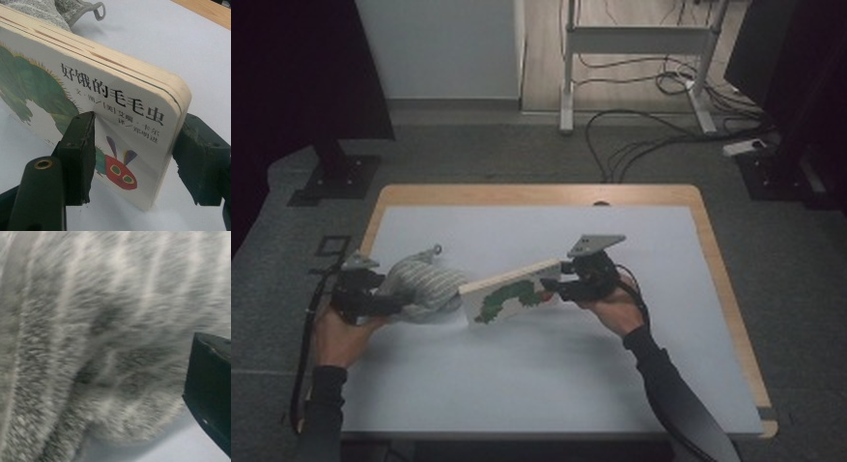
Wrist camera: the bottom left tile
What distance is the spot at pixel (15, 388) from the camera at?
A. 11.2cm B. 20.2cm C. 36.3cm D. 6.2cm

A.

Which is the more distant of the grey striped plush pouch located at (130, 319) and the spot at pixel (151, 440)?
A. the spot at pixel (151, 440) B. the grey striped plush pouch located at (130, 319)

A.

